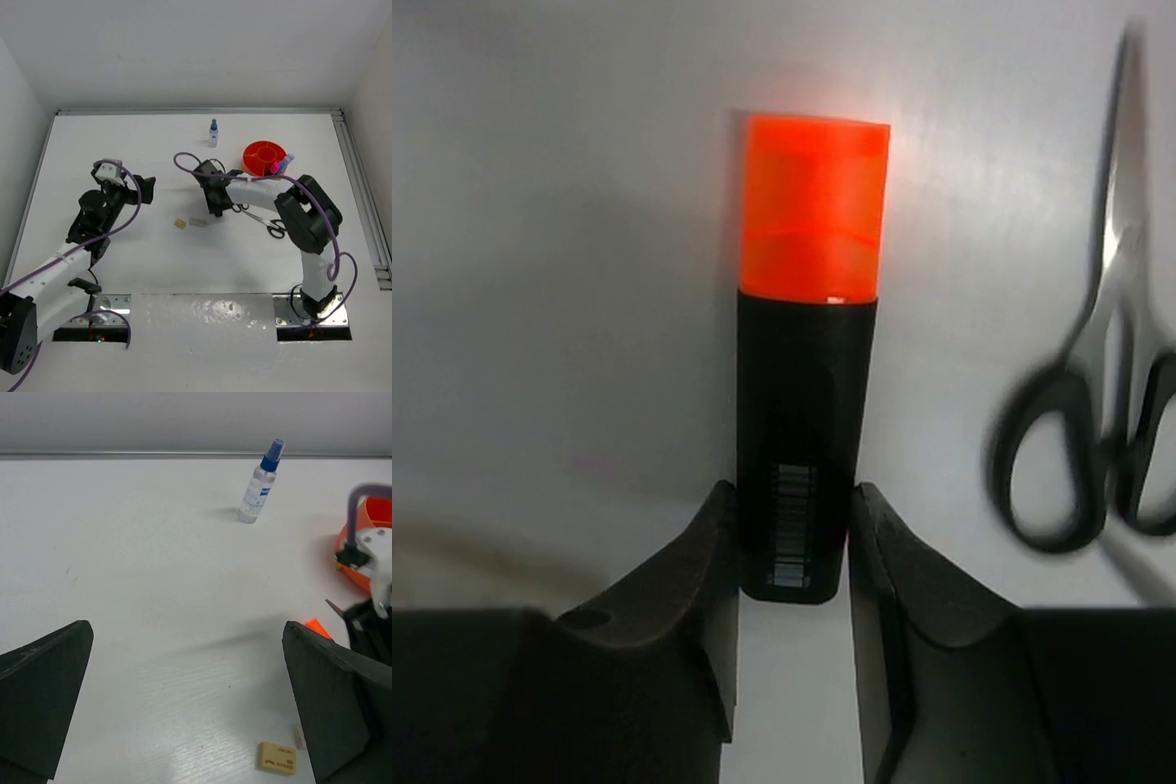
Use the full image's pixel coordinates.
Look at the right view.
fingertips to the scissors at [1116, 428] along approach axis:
13mm
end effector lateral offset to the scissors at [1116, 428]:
right: 76mm
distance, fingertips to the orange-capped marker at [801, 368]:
40mm
